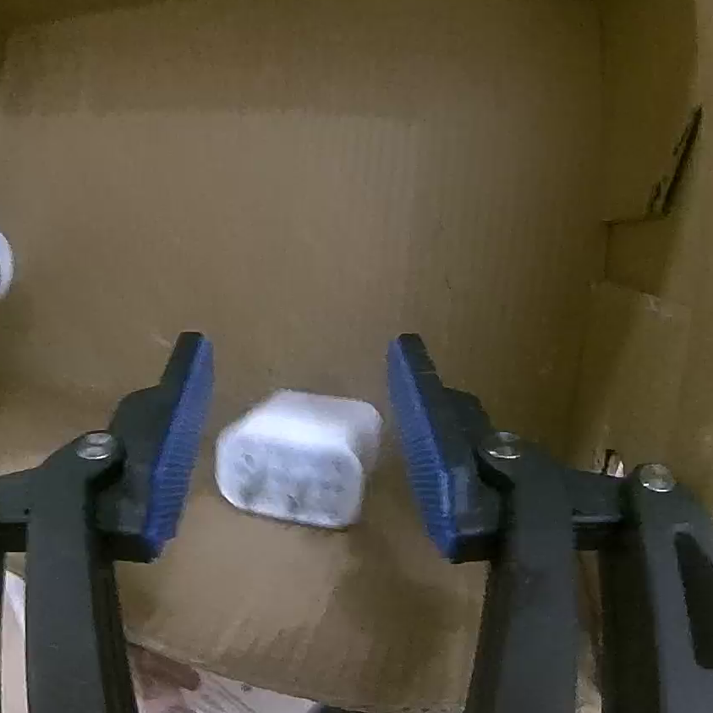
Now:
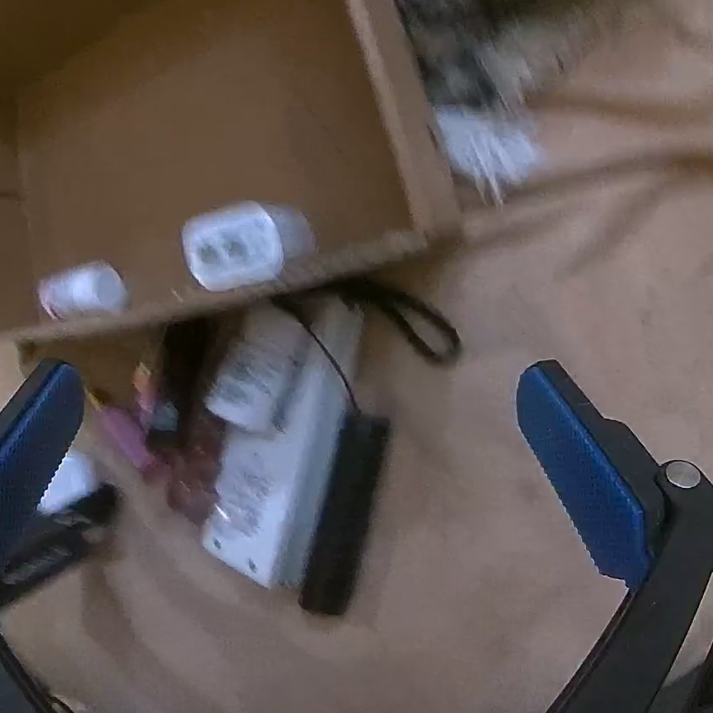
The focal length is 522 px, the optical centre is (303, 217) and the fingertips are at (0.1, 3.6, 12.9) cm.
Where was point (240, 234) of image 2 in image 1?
[307, 466]
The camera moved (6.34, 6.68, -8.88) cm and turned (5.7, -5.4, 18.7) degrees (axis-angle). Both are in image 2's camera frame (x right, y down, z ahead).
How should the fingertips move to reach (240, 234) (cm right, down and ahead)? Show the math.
Match in image 1: (307, 466)
Lens distortion: noticeable, but triangulation still works here
With the camera's turn undone = (307, 466) rotated by (-5.7, 5.4, -18.7) degrees = (451, 512)
Disparity in y = 512 - 234 = 278 px
Pixels from centre = 512 - 217 = 295 px
Depth = (focal length · move down - pixels from centre · move ahead) / disparity = (522 · 6.68 - 295 · (-8.88)) / 278 = (3486.96 - (-2619.6)) / 278 = 6106.56 / 278 = 22.0 cm
Right of the camera = (x - centre x) · depth / focal length = (240 - 303) · 22.0 / 522 = -2.7 cm
Down from the camera = (y - centre y) · depth / focal length = (234 - 217) · 22.0 / 522 = 0.7 cm
Offset = (right, down, depth) - fingertips = (-2.7, 0.7, 22.0) - (0.1, 3.6, 12.9) = (-2.8, -2.9, 9.1) cm
Is that point where the fingertips would close? no
